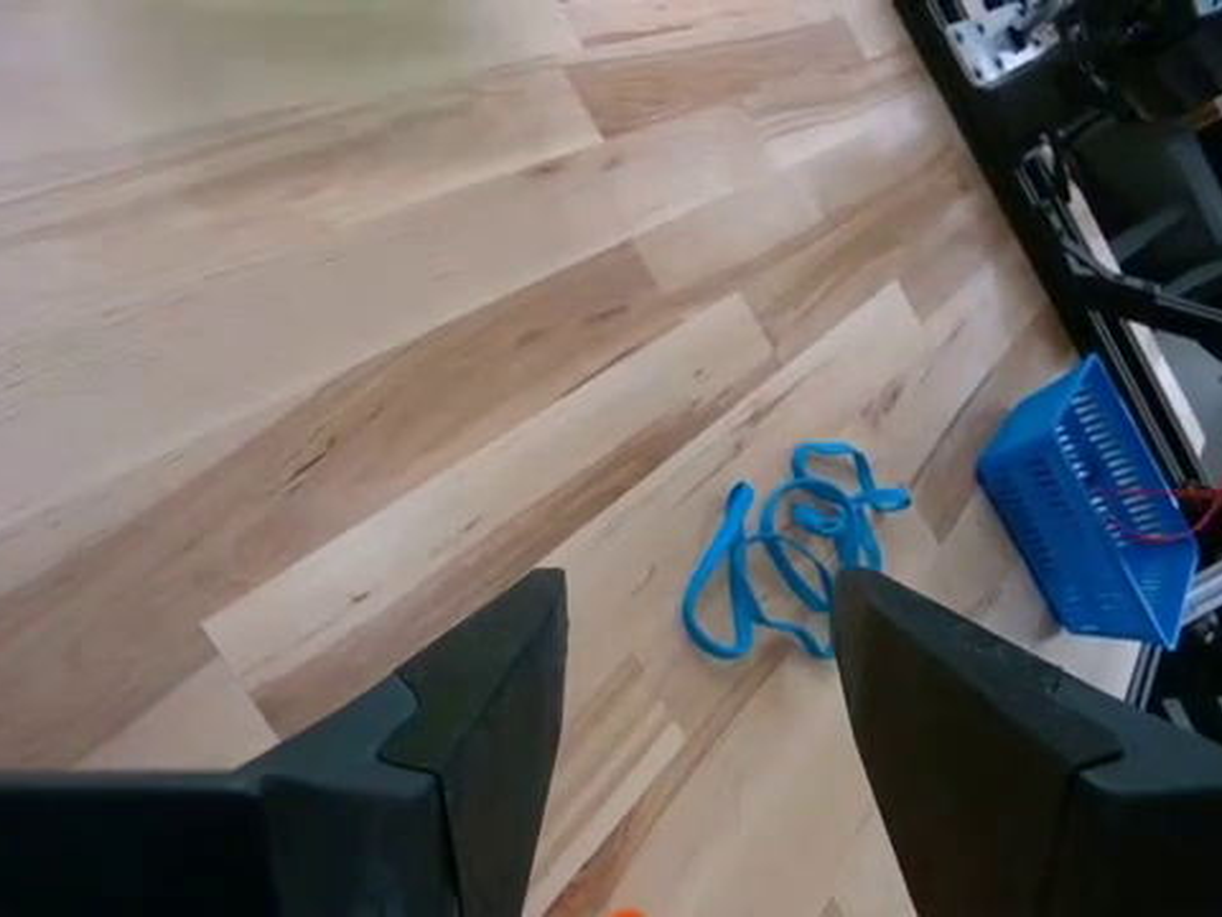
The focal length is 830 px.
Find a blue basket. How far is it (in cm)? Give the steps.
Position in the image: (1070, 475)
Edges: (1026, 398), (1164, 644)
Apparent span = sqrt((1164 - 1026)^2 + (644 - 398)^2) = 282 px
Real span: about 16.3 cm
Distance = focal length * real span / apparent span = 830 * 16.3 / 282 = 48.0 cm
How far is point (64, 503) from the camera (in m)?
0.209
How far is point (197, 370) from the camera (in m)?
0.238
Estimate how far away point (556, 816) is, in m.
0.269
